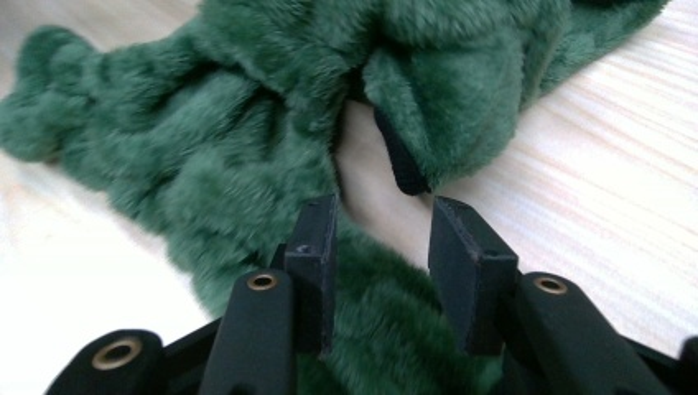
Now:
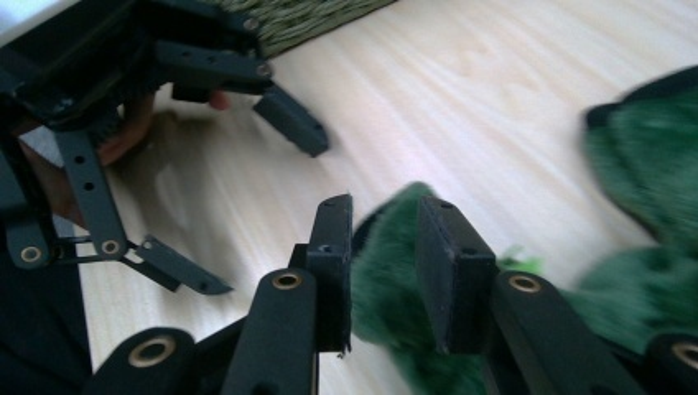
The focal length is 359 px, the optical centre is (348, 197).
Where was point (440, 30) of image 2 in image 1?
out of view
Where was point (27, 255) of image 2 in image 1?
moved
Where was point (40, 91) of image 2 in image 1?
out of view
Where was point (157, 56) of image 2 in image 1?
out of view
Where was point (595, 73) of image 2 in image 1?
out of view
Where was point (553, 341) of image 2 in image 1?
on the gripper
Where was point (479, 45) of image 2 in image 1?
out of view
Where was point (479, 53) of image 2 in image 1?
out of view
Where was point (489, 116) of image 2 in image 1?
out of view
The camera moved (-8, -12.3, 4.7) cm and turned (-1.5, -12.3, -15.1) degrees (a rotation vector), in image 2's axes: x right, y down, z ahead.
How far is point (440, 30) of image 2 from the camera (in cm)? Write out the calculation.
In image 1: out of view, so can't triangulate
Depth ~ 23.2 cm
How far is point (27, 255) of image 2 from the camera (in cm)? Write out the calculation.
In image 1: it moved, so can't triangulate
Depth ~ 12.2 cm
